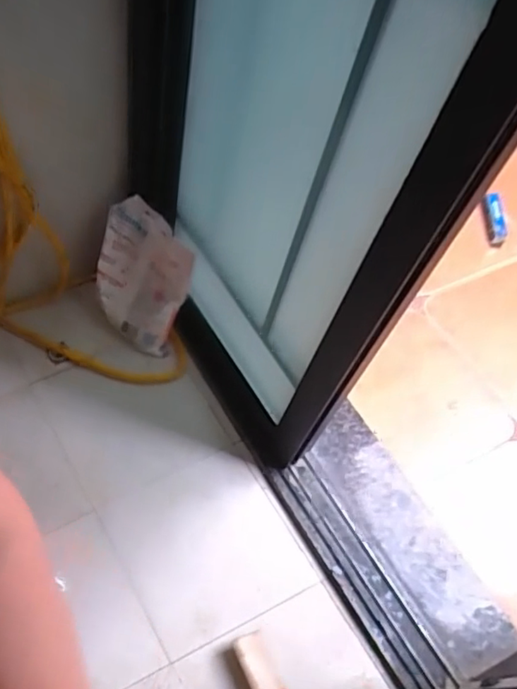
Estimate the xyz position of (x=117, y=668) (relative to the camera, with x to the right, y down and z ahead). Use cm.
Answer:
(-30.4, 71.3, 106.2)

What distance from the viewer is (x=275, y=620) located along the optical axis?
1.185 meters

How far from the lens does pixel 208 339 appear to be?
4.788ft

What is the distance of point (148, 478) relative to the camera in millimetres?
1386

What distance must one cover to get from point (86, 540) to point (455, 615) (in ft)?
2.925

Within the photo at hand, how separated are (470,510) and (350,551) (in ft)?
1.462

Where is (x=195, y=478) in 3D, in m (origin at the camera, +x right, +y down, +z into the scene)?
(-0.160, 0.344, 1.360)

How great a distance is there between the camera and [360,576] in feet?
4.098

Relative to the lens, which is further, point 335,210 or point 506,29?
point 335,210

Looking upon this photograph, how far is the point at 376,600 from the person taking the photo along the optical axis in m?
1.224

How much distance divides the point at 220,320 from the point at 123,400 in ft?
1.091

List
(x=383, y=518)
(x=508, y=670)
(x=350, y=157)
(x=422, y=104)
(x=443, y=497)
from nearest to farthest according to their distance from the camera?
1. (x=422, y=104)
2. (x=350, y=157)
3. (x=508, y=670)
4. (x=383, y=518)
5. (x=443, y=497)

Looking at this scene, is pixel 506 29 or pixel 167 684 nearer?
pixel 506 29

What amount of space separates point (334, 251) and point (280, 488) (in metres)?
0.566

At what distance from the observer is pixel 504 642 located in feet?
4.011

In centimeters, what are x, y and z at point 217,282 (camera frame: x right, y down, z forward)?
(-11.1, -12.6, 141.3)

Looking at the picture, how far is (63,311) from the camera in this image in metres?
1.553

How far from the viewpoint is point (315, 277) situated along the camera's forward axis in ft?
3.708

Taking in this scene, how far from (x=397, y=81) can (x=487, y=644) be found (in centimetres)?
109.2

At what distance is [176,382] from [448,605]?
0.846 metres

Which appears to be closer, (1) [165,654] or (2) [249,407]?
(1) [165,654]

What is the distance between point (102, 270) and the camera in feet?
4.861

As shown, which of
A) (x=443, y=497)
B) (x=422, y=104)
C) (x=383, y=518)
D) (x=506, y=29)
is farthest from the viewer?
(x=443, y=497)
